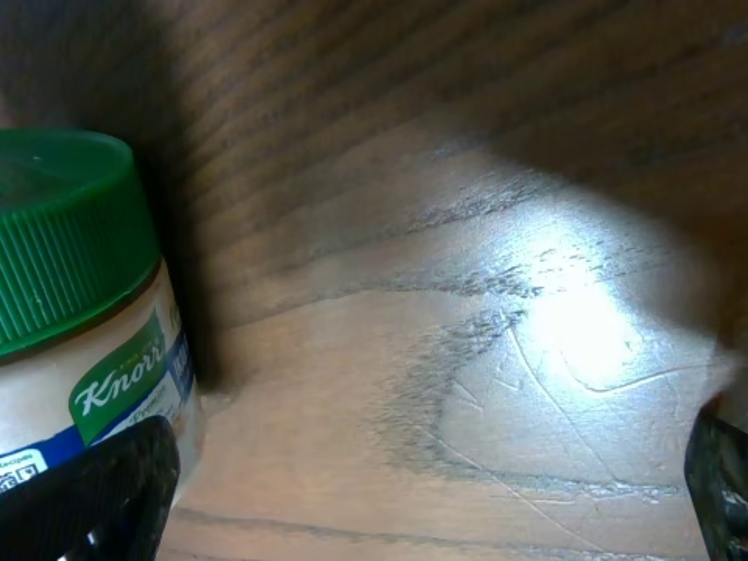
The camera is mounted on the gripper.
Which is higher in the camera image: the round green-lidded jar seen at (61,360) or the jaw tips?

The round green-lidded jar seen at (61,360)

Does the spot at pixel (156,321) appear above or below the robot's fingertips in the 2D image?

Above

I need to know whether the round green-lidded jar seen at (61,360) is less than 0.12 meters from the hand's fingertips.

Yes

